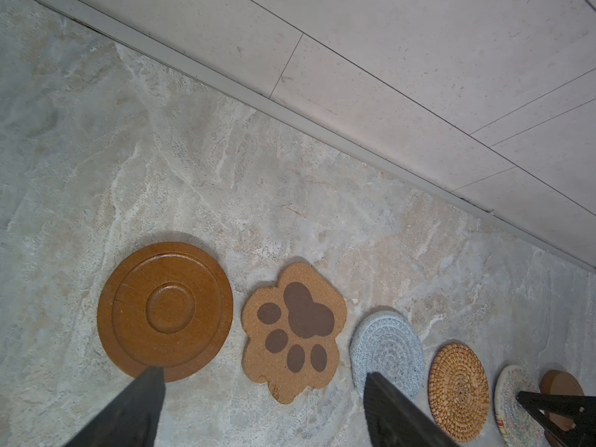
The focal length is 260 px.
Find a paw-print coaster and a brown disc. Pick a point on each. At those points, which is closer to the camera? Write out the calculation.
Paw-print coaster: at (293, 314), depth ≈ 26.5 cm
Brown disc: at (166, 301), depth ≈ 22.4 cm
Compare the depths: 22.4 < 26.5
Closer to the camera: brown disc
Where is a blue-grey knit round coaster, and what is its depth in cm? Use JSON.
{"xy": [385, 342], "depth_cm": 29.9}
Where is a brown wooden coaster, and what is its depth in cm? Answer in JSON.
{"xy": [560, 382], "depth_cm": 40.1}
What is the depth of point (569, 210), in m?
0.412
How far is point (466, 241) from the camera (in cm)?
39.4
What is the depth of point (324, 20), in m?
0.238
